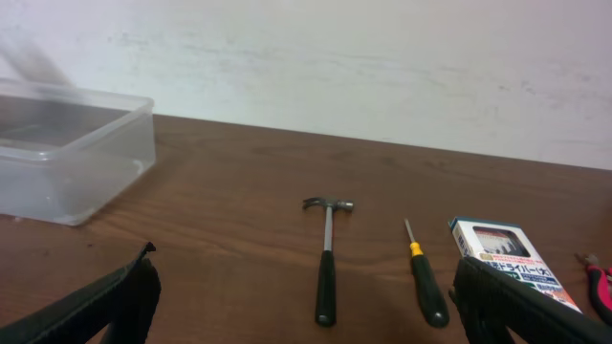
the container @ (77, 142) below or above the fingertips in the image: Above.
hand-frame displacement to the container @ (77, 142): Left: 0.235 meters; down: 0.035 meters; forward: 0.228 meters.
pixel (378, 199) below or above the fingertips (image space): Above.
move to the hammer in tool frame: Right: 0.021 meters; down: 0.149 meters; forward: 0.144 meters.
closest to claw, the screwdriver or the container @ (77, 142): The screwdriver.
